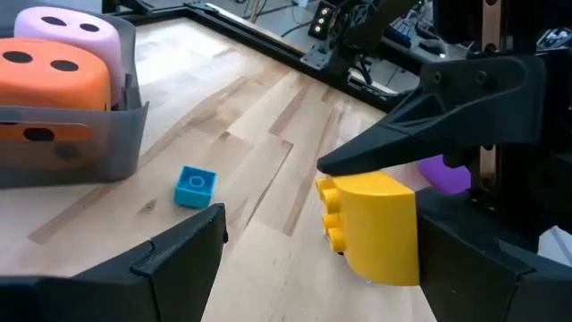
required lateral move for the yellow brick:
right
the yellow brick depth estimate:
93 millimetres
